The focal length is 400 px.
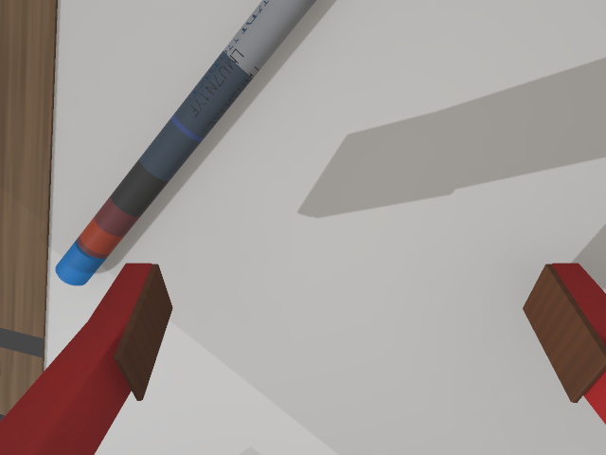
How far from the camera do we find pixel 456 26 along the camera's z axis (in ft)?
0.34

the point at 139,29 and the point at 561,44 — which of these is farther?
the point at 139,29

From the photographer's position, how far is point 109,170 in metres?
0.13

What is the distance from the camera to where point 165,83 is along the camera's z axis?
122 millimetres

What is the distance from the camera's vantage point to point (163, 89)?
4.82 inches

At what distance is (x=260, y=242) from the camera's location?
122 millimetres

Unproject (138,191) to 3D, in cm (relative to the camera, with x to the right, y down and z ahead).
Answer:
(-4.8, -1.1, 11.7)

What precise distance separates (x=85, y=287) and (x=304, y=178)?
84 mm

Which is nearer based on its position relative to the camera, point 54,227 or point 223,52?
point 223,52

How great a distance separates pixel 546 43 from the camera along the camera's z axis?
0.10 metres

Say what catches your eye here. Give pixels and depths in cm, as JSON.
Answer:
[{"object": "pen", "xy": [182, 135], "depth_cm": 11.2}]

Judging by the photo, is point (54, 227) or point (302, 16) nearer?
point (302, 16)

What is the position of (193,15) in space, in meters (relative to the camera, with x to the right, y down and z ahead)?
(-0.032, -0.062, 0.118)

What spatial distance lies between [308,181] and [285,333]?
0.05 metres

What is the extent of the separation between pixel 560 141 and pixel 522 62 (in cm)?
2.2

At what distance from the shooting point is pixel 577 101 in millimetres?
101

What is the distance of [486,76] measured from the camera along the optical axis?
4.10 inches

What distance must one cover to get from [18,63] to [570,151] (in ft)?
0.55
